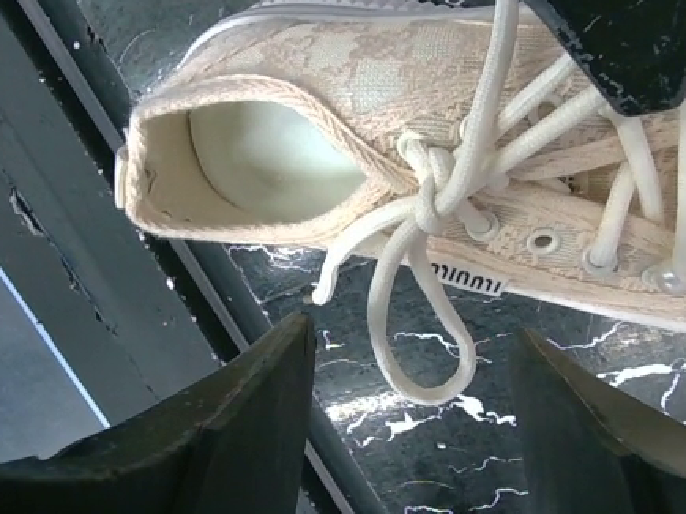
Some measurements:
The spot at (137,62) appears at a camera distance of 27 cm.
The spot at (319,379) appears at a camera distance of 30 cm.
The spot at (641,442) appears at a camera distance of 7 cm.
The spot at (600,172) appears at a camera distance of 14 cm.
The spot at (377,246) appears at a camera distance of 17 cm.
The spot at (659,120) appears at a camera distance of 13 cm.
From the spot at (637,32) to the spot at (600,172) it is 6 cm.
Taking depth into account, the spot at (641,442) and the spot at (377,246) are 10 cm apart.
